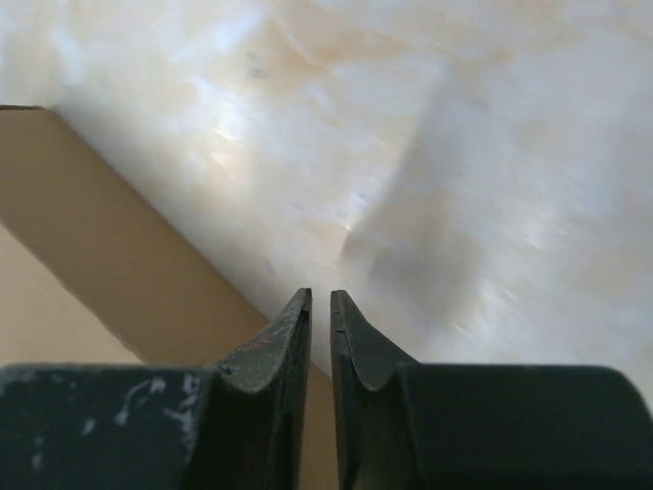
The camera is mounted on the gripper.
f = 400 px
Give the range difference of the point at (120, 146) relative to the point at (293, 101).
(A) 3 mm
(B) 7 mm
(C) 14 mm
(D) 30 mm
D
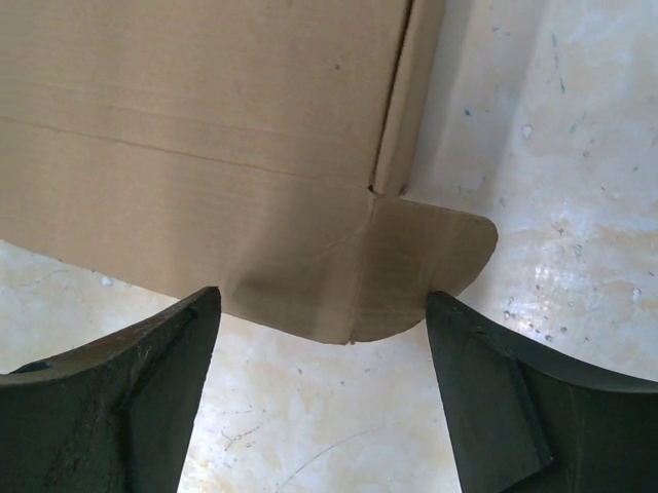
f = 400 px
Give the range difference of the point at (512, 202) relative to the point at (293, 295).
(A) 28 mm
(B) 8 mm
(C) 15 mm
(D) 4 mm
A
